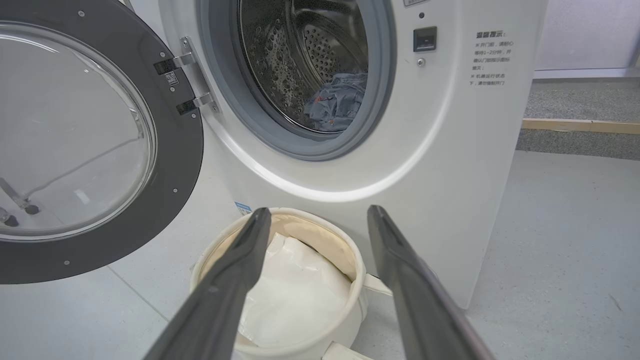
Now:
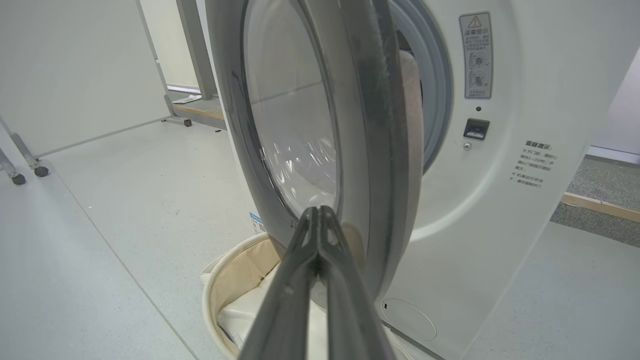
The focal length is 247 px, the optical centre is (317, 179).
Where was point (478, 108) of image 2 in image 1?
[421, 14]
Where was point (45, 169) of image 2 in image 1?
[35, 207]
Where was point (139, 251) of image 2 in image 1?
[136, 263]
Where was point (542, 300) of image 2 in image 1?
[546, 230]
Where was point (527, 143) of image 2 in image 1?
[478, 35]
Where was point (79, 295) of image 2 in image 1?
[83, 317]
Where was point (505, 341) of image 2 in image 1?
[514, 276]
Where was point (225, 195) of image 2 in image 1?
[214, 194]
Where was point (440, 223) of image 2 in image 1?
[413, 158]
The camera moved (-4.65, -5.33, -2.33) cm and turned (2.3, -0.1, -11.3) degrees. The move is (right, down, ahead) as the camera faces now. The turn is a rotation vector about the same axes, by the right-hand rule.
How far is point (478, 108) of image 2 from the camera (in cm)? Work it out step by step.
In image 1: (421, 14)
Lens distortion: small
Without the rotation = (421, 14) rotated by (-2.3, 0.1, 11.3) degrees = (448, 51)
Parallax in y = 51 - 108 = -57 px
Pixels from centre = 51 - 179 = -128 px
Depth = (focal length × move down - pixels from centre × move ahead) / parallax = (247 × (-5.33) - (-128) × (-2.33)) / (-57) = (-1316.51 - 298.24) / (-57) = -1614.75 / (-57) = 28.3 cm
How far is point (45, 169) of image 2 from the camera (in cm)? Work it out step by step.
In image 1: (35, 207)
Lens distortion: too large to triangulate
Depth by eye ≈ 142.0 cm
